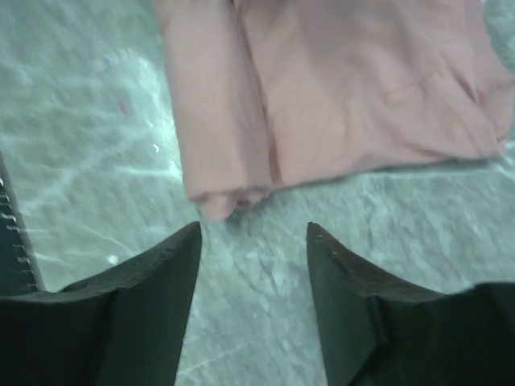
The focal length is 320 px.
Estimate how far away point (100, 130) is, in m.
0.290
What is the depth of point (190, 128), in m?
0.232
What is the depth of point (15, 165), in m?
0.296
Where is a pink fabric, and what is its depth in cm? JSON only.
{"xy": [295, 92], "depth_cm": 26.4}
